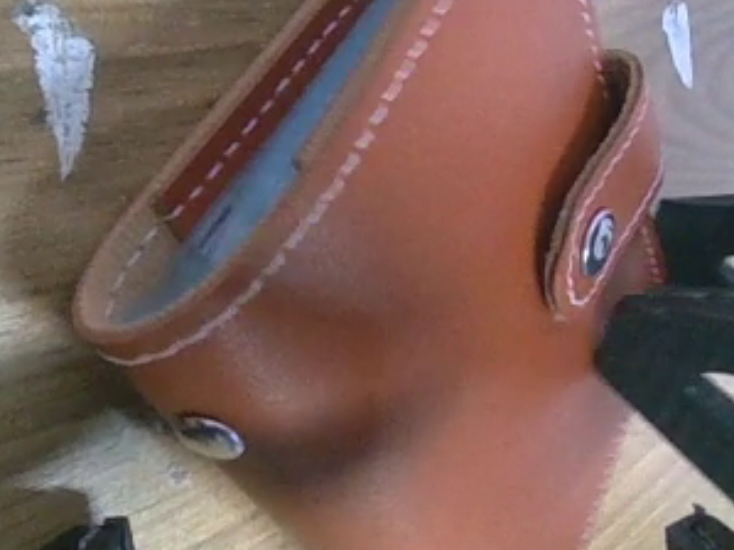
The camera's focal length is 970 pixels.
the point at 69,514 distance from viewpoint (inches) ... 3.7
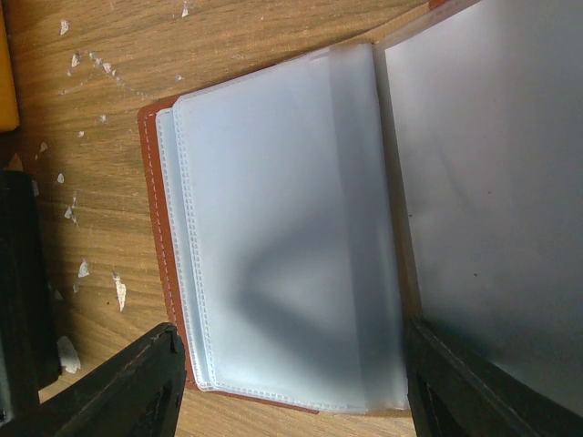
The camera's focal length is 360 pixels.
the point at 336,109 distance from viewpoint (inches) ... 3.4
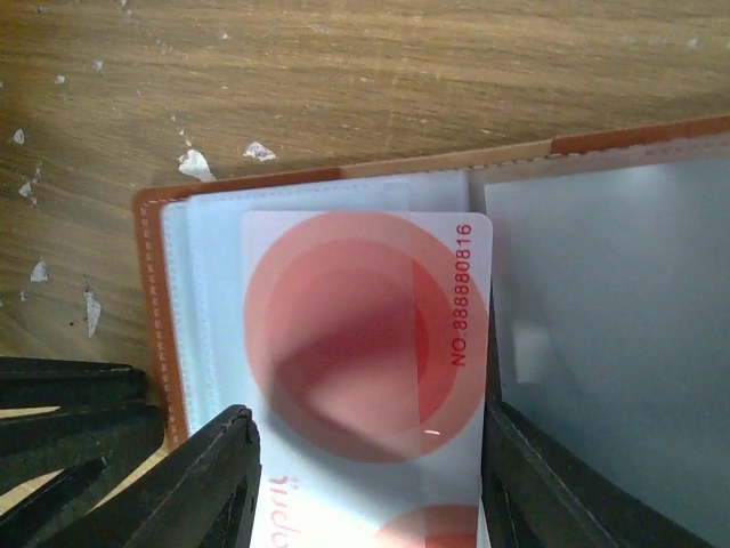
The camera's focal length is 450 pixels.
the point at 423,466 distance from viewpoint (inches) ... 3.5
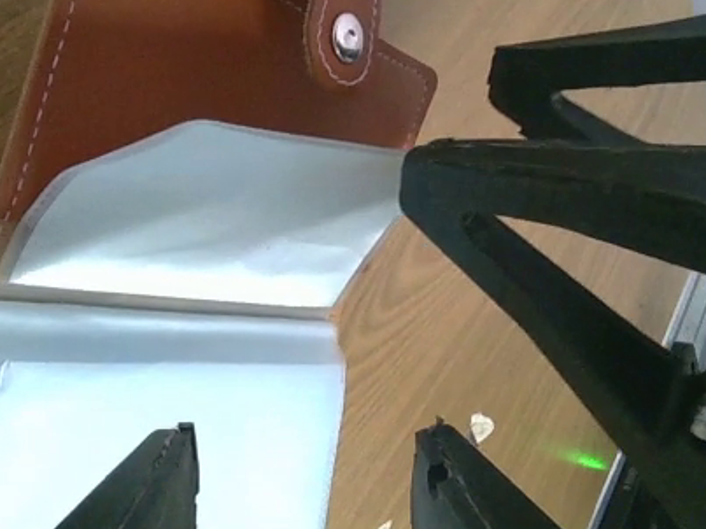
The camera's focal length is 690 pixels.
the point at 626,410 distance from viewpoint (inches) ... 4.7
